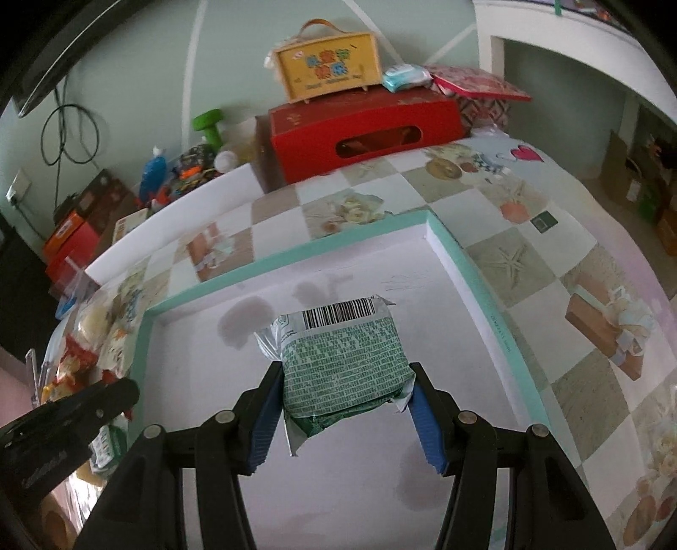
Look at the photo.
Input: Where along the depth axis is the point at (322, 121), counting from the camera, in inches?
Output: around 13.3 in
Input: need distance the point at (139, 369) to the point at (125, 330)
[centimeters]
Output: around 10.0 cm
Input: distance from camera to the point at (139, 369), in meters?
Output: around 0.185 m
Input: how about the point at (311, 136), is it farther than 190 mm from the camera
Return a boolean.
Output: true
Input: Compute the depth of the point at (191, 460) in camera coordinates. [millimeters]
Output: around 58 mm
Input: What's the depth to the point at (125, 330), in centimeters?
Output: around 23.9 cm
